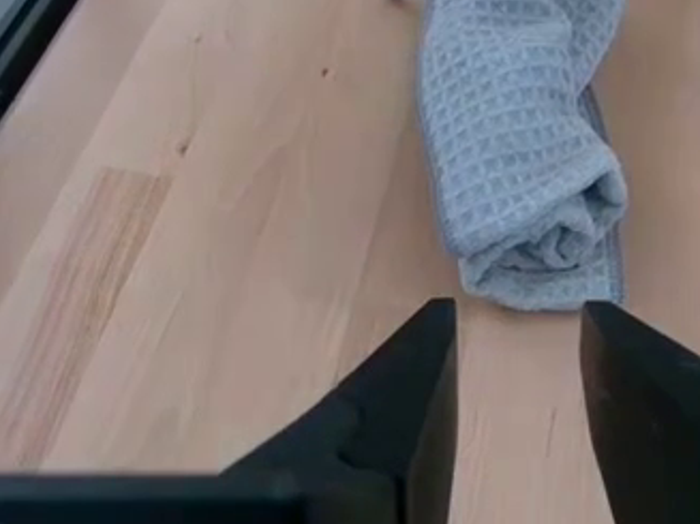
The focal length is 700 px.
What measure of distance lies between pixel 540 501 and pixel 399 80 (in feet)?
0.670

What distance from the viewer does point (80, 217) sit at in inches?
12.79

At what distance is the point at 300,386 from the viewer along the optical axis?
272 millimetres

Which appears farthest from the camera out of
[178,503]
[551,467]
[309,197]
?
[309,197]

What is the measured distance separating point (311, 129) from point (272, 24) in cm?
7.5

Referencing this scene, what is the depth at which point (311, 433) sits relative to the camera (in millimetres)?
66

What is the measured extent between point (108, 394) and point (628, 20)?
29.8 centimetres

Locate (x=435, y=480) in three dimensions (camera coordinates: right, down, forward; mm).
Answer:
(10, 25, 80)

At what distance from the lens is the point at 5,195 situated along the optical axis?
1.105ft

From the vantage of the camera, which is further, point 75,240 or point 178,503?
point 75,240

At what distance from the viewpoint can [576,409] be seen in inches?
9.90

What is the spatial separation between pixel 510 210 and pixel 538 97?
0.162ft

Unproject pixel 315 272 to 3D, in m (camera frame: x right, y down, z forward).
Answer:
(-0.013, 0.004, 0.294)

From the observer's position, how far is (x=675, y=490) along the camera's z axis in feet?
0.222

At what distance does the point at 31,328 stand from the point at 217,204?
0.088m

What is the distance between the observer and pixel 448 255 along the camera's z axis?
0.947 feet

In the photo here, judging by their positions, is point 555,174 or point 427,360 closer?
point 427,360

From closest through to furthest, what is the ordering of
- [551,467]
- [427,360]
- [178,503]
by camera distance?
[178,503] < [427,360] < [551,467]

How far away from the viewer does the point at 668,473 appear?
6.9cm

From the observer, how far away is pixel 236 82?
351 mm

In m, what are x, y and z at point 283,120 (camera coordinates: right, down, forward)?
(-0.030, -0.067, 0.335)

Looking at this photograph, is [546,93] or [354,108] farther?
[354,108]
